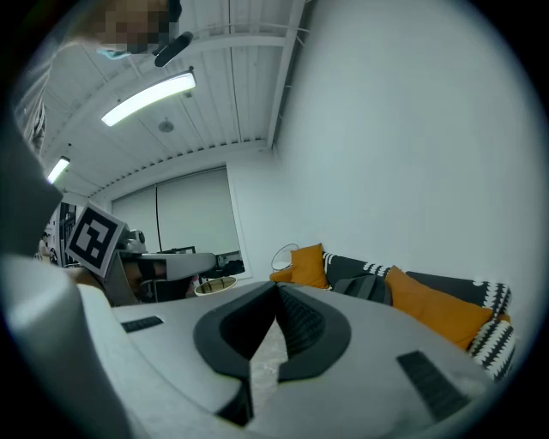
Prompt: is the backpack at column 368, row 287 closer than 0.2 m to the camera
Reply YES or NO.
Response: NO.

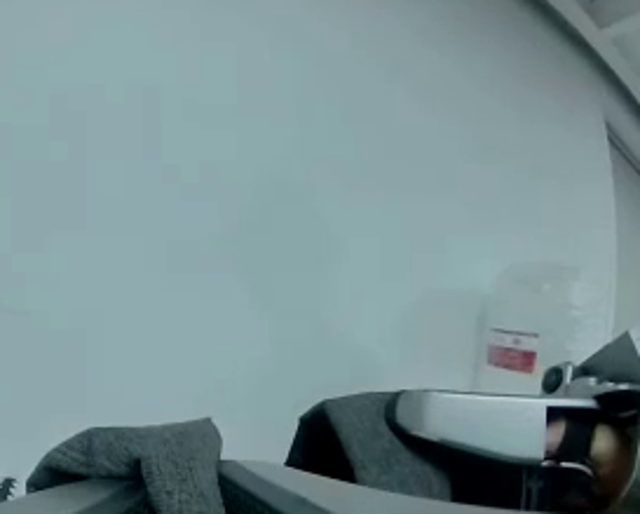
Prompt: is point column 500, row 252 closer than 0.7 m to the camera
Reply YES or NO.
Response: NO.

